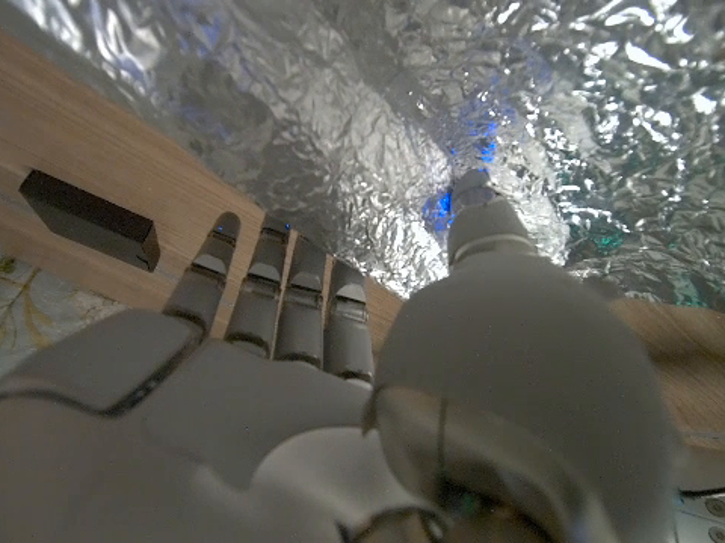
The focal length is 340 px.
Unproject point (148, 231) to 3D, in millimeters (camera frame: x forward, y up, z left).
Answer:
(263, 31, 178)

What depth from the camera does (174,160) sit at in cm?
19.6

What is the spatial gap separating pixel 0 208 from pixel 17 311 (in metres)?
0.229

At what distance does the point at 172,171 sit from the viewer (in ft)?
0.673

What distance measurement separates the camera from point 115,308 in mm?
528

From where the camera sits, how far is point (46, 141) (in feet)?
0.675

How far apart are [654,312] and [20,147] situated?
43.5 cm

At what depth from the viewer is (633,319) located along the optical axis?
235mm

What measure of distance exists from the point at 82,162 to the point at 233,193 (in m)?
0.114

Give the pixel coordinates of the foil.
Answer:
(473, 122)

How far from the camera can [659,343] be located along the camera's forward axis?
25.3 centimetres

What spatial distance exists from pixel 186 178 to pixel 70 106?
0.222ft

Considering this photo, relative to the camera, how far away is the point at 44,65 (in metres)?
0.155

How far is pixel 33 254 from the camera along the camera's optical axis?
0.427 m

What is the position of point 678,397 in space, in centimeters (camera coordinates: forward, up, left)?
(32.7, -10.4, -27.8)
